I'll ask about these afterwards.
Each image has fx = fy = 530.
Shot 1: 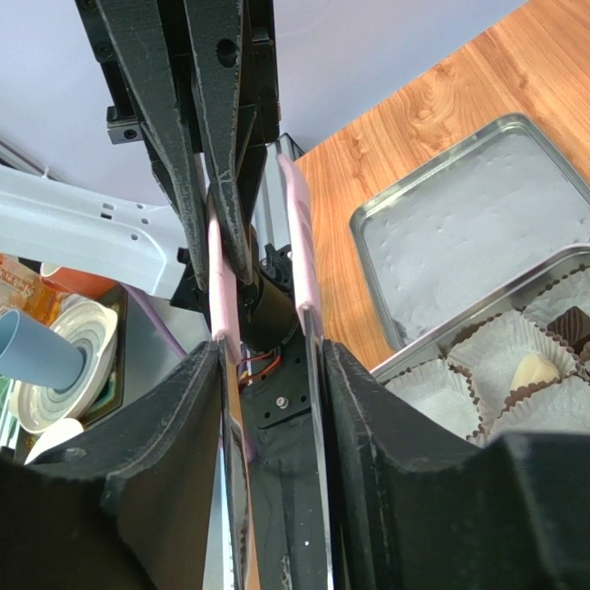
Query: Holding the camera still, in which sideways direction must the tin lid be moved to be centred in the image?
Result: left
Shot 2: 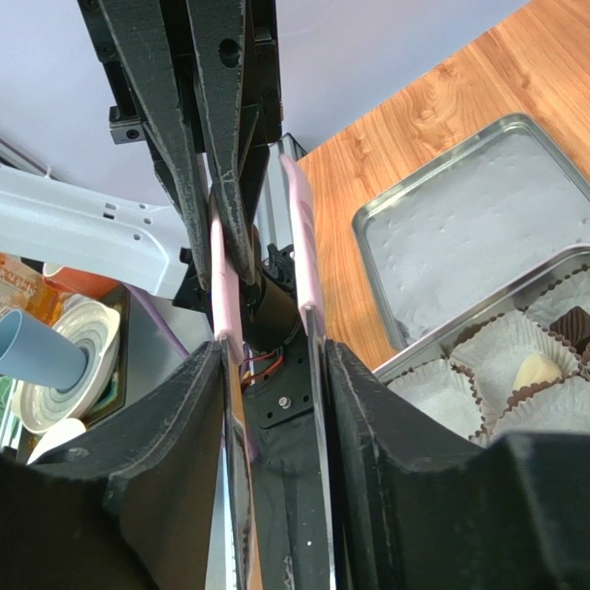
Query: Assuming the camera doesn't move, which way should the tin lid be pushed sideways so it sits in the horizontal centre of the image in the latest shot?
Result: left
